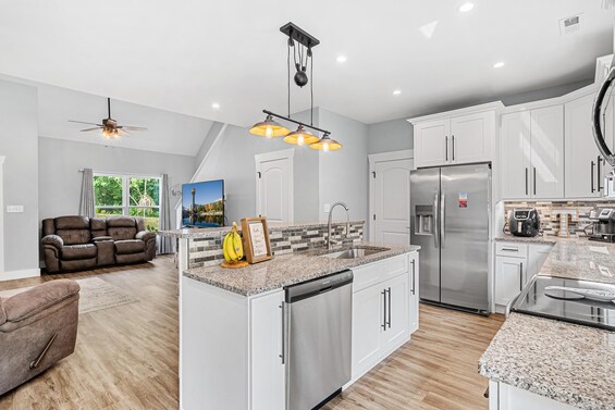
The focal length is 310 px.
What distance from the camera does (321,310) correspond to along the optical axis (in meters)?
1.89

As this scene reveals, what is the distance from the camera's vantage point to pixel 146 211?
8.31m

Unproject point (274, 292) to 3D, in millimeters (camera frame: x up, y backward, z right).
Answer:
(-464, -1668, -174)

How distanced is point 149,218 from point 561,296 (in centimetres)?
877

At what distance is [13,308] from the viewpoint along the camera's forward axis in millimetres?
2047

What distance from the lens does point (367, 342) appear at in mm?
2356

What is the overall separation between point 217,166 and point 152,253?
2.44 m

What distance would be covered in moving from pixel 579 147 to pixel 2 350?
17.2ft

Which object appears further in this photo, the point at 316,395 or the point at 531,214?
the point at 531,214

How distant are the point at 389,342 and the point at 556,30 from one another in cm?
290

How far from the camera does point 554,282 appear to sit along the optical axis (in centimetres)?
152

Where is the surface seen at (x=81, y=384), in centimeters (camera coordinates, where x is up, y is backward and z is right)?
(-131, -226, -164)

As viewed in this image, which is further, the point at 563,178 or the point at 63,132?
the point at 63,132

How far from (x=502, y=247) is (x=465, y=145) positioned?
1289 mm

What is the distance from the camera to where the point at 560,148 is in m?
3.47

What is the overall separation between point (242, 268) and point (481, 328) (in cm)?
272

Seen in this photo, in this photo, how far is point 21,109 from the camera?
5190mm

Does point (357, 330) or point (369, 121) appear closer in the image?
point (357, 330)

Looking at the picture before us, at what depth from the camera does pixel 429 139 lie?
4170mm

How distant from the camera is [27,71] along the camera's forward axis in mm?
3241

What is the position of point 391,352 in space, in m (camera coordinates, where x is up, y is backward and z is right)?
(-1.28, -2.70, 0.72)

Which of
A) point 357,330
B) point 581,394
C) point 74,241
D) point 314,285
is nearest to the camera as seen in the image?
point 581,394

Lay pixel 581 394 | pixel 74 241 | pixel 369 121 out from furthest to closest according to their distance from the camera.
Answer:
pixel 74 241
pixel 369 121
pixel 581 394
